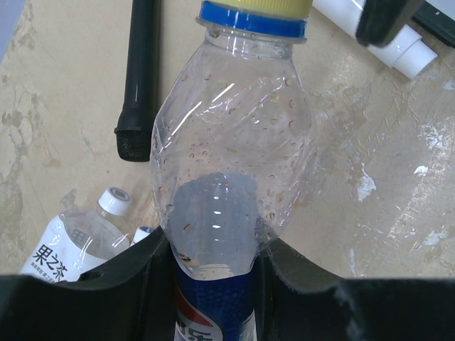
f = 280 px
### If a divider were set up midway between the black microphone and the bottle seen at [232, 145], which compartment would the black microphone end up in, from the camera's view: left or right?
left

### Which way would a fan aimed from the white cap seen at [114, 200] at the bottle seen at [232, 145] push the air, right or left as seen by the camera?
right

### If you push the black microphone toward the centre of the photo, on which side of it are you, right or left?
left

### Would `dist(the white cap seen at [114, 200]) < dist(the bottle seen at [232, 145])` evaluate to true, with dist measured from the camera?
no

### If the camera may only move in a straight line, which of the bottle seen at [232, 145] or the black microphone is the longer trip to bump?
the black microphone

